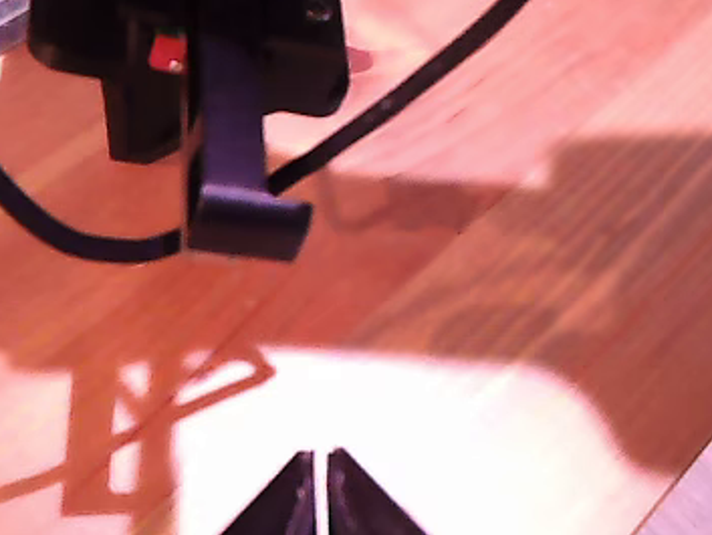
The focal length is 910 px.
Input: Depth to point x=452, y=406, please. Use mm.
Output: 243 millimetres.
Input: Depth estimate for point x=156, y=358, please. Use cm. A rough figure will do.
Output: 23 centimetres.
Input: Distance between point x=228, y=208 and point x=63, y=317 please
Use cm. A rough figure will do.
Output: 12 centimetres.
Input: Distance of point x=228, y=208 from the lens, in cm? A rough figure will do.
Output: 13 centimetres.
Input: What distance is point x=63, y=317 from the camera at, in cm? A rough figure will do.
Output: 23 centimetres.
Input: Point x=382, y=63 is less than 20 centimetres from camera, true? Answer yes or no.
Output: No.
